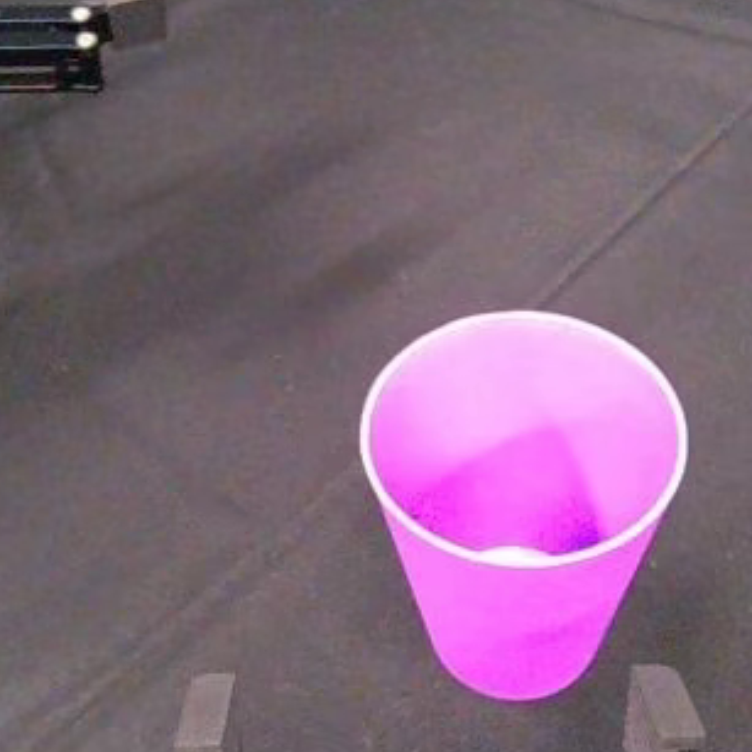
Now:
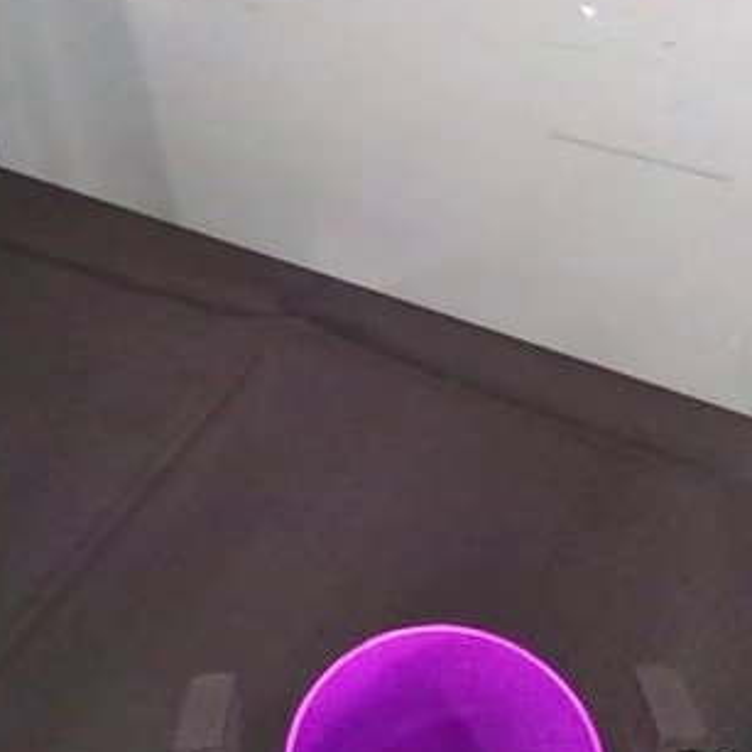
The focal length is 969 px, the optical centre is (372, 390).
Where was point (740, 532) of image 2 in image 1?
out of view
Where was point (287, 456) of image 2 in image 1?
out of view
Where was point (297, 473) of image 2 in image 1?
out of view
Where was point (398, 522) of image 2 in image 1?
out of view
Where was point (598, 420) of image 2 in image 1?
out of view
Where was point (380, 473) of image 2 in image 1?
out of view
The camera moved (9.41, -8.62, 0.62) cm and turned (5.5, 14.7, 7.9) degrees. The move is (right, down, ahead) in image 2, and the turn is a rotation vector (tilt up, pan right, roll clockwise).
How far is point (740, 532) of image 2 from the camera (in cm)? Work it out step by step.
Same point in image 1: out of view, so can't triangulate
Depth ≈ 36.2 cm
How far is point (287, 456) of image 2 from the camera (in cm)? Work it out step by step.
Same point in image 1: out of view, so can't triangulate
Depth ≈ 39.1 cm
